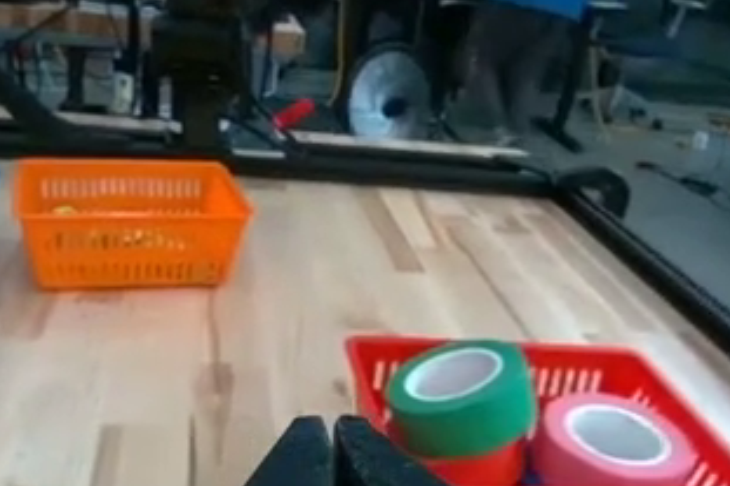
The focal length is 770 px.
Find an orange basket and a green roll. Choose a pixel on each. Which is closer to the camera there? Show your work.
Orange basket: pixel (132, 224), depth: about 47.7 cm
Green roll: pixel (461, 402), depth: about 30.9 cm
Depths: 30.9 < 47.7
Answer: green roll
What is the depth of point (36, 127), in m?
0.716
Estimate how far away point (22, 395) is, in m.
0.393
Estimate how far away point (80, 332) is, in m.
0.456
